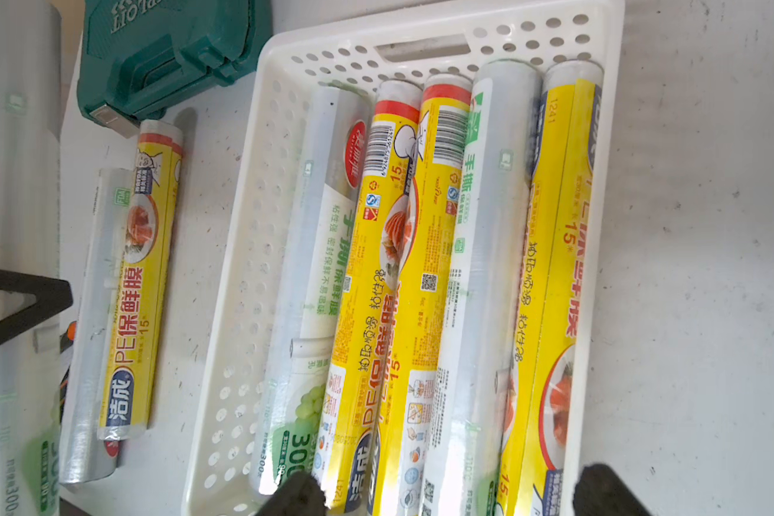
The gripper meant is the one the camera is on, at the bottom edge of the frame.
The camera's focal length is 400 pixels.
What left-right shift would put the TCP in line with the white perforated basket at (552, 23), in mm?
Right 65 mm

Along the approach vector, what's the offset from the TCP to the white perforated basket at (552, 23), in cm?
About 20.5 cm

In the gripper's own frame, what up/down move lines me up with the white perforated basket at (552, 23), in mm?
Up 105 mm

